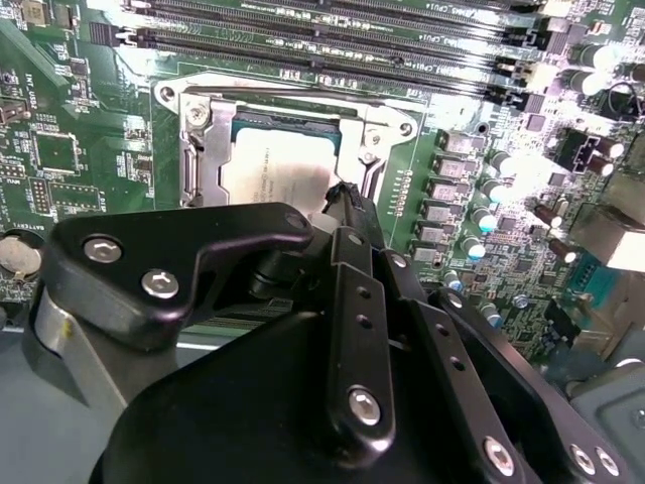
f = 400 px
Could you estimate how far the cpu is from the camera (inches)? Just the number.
6.4
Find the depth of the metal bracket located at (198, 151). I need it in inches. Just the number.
6.3
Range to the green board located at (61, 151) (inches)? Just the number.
6.4
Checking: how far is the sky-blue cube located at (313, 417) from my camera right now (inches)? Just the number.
Not in this picture
